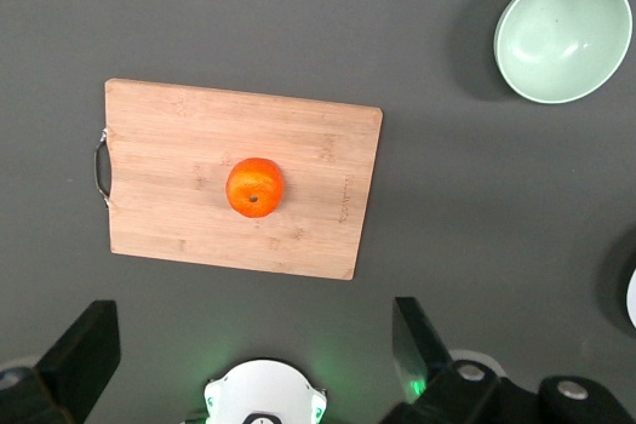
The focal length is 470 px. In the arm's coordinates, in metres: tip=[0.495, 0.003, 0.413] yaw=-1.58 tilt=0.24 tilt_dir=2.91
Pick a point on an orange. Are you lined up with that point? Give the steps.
Orange: at (255, 182)
Spot straight below the gripper: (296, 93)
Offset right in the image ≈ -0.046 m
Offset up in the image ≈ -0.089 m
Image right, in the arm's axes = (cos(yaw), sin(yaw)) = (cos(-1.58), sin(-1.58)) = (-0.009, -1.000)
Image up, in the arm's axes = (-sin(yaw), cos(yaw)) = (1.000, -0.009)
Move = offset right * image right + offset up * image up = -0.046 * (-0.009, -1.000) + (-0.089) * (1.000, -0.009) = (-0.089, 0.047) m
Goal = tip + move = (0.495, 0.003) + (-0.089, 0.047) = (0.406, 0.050) m
Distance to move = sqrt((-0.089)^2 + 0.047^2) = 0.101 m
Lined up (within 0.02 m)? 0.101 >= 0.02, so no
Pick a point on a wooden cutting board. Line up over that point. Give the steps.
Wooden cutting board: at (177, 139)
Spot straight below the gripper: (296, 93)
Offset right in the image ≈ -0.147 m
Offset up in the image ≈ -0.054 m
Image right, in the arm's axes = (cos(yaw), sin(yaw)) = (cos(-1.58), sin(-1.58)) = (-0.009, -1.000)
Image up, in the arm's axes = (-sin(yaw), cos(yaw)) = (1.000, -0.009)
Move = offset right * image right + offset up * image up = -0.147 * (-0.009, -1.000) + (-0.054) * (1.000, -0.009) = (-0.053, 0.147) m
Goal = tip + move = (0.495, 0.003) + (-0.053, 0.147) = (0.442, 0.150) m
Distance to move = sqrt((-0.053)^2 + 0.147^2) = 0.156 m
Lined up before moving (within 0.02 m)? 0.156 >= 0.02, so no
